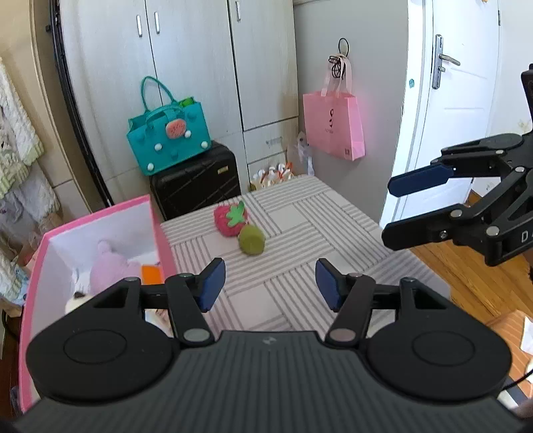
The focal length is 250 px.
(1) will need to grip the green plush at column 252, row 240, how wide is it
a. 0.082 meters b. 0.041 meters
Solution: b. 0.041 meters
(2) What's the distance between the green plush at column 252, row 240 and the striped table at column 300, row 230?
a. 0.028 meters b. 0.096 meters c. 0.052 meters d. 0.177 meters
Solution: b. 0.096 meters
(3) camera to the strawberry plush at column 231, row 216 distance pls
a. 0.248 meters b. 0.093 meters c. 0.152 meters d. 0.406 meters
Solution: d. 0.406 meters
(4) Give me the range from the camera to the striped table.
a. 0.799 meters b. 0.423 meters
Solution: b. 0.423 meters
